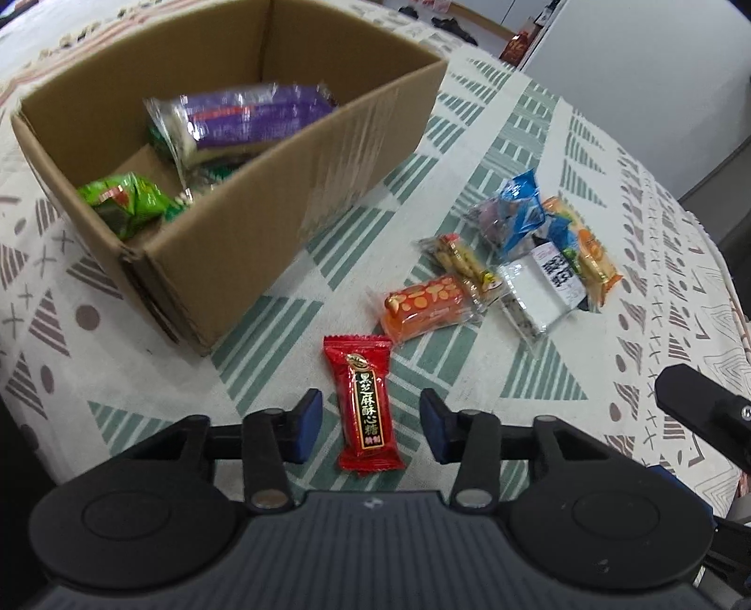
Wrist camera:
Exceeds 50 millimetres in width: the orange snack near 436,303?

No.

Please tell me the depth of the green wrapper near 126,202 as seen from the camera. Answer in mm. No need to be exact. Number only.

142

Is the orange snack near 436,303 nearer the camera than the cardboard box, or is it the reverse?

cardboard box

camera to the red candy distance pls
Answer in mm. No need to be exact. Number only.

163

